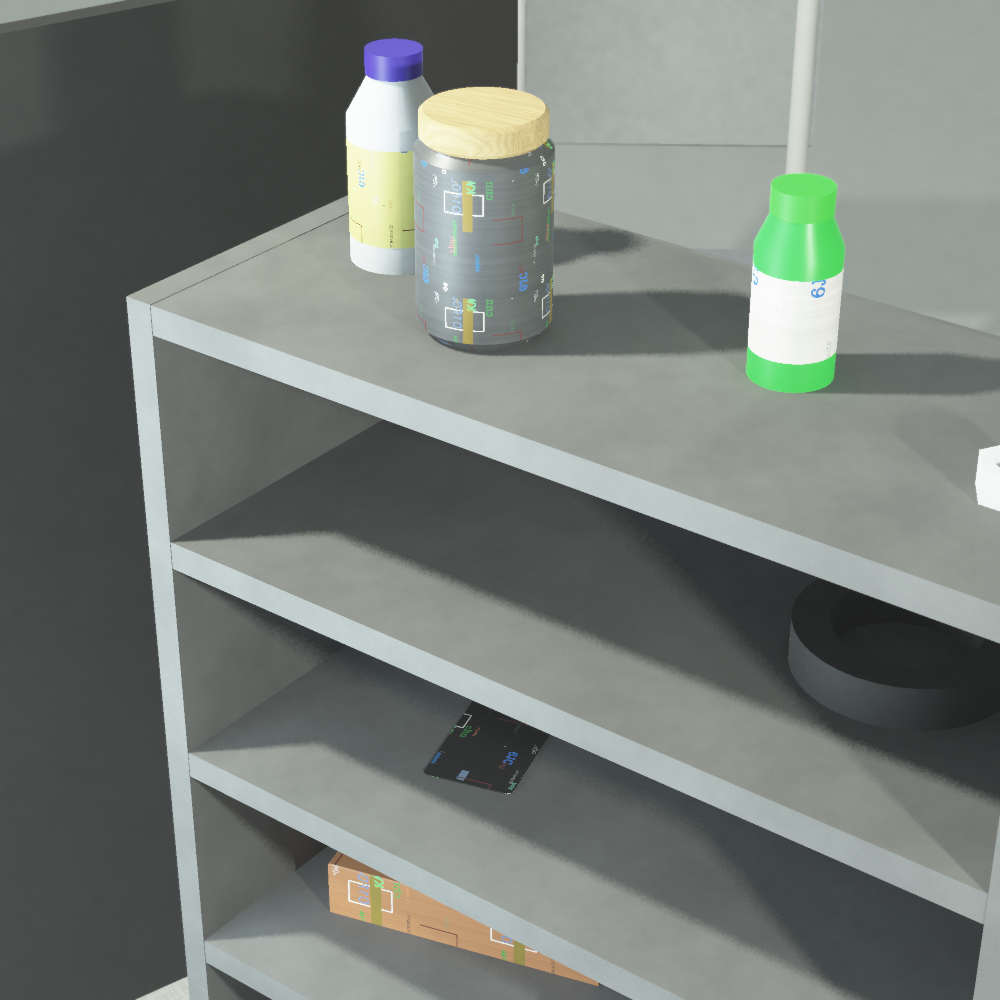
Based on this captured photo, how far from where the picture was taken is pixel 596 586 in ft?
3.77

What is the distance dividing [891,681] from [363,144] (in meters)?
0.38

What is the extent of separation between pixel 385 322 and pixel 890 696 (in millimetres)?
311

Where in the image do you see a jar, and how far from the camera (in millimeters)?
(484, 217), 1033 millimeters

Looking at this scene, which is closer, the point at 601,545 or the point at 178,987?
the point at 601,545

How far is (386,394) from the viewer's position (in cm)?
103.9

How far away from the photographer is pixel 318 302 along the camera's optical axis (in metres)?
1.12

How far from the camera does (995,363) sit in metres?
1.06

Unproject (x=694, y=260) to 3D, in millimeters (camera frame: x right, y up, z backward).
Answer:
(104, 128, -1171)

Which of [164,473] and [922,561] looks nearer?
[922,561]

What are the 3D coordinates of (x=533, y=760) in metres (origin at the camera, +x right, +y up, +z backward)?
(0.019, -0.149, -1.253)

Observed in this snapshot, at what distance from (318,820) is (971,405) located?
432mm

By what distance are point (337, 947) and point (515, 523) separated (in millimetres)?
303

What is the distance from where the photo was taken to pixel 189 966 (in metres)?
1.35

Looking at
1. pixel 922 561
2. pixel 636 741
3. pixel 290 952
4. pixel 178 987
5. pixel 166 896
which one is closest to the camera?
pixel 922 561

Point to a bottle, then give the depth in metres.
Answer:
(385,156), 1.121 metres

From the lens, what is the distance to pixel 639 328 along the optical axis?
109.6cm

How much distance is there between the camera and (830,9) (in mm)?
5512

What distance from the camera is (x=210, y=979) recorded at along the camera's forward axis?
4.418 ft
